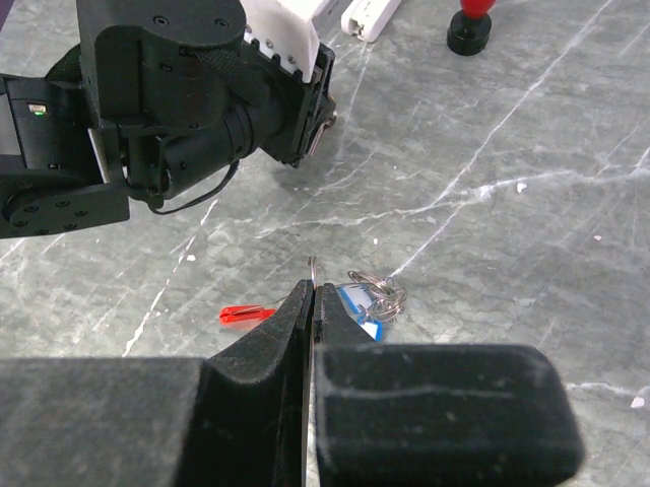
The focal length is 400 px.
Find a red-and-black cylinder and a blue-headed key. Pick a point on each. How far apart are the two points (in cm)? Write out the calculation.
Red-and-black cylinder: at (474, 25), depth ≈ 37.8 cm
Blue-headed key: at (358, 304), depth ≈ 35.3 cm
Gap across the image ≈ 28.6 cm
Depth gap = 37.8 - 35.3 = 2.5 cm
Distance = √(gap across the image² + depth gap²) = √(28.6² + 2.5²) = 28.7 cm
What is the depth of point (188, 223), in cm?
39.5
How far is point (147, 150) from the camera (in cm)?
21.9
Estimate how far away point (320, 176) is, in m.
0.39
